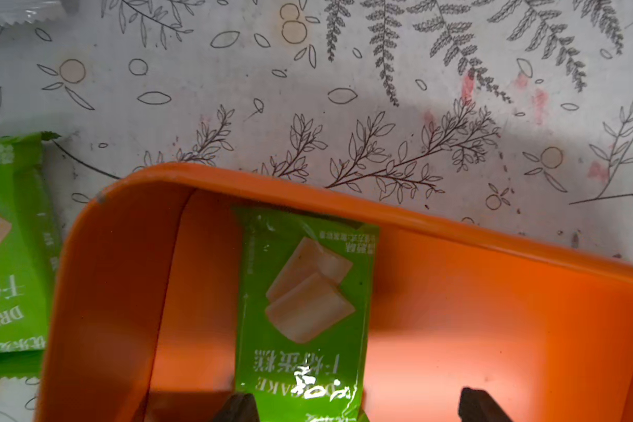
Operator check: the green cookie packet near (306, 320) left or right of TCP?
Looks like left.
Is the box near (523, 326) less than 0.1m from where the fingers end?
Yes
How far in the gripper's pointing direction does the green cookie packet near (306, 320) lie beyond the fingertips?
Roughly 22mm.
